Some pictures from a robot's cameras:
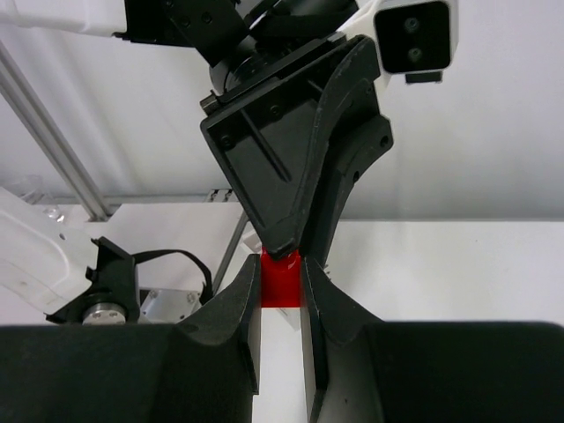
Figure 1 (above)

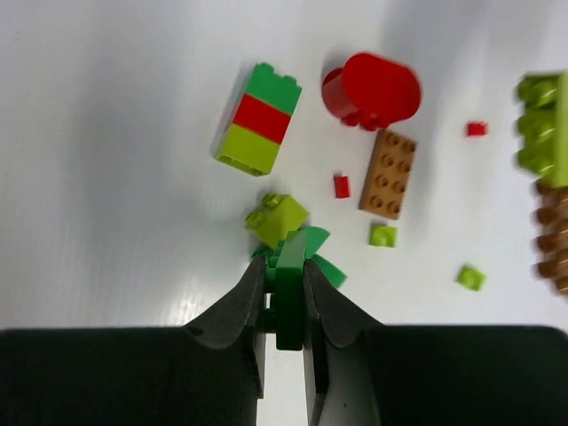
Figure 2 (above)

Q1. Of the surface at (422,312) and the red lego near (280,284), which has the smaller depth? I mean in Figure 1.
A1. the red lego near (280,284)

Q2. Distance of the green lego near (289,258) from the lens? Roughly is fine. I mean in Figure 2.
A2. ~0.13 metres

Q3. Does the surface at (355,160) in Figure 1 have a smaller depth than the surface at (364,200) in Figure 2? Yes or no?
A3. yes

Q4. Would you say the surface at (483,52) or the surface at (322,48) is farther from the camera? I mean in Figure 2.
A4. the surface at (483,52)

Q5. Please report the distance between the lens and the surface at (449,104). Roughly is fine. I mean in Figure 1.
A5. ~0.50 metres

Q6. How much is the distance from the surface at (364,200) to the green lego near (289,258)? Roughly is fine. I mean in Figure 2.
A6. ~0.14 metres

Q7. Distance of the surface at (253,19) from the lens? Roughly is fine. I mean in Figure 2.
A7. ~0.23 metres

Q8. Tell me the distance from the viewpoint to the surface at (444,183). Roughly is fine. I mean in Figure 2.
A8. ~0.29 metres

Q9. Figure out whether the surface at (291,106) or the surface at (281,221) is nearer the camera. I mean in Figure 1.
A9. the surface at (281,221)

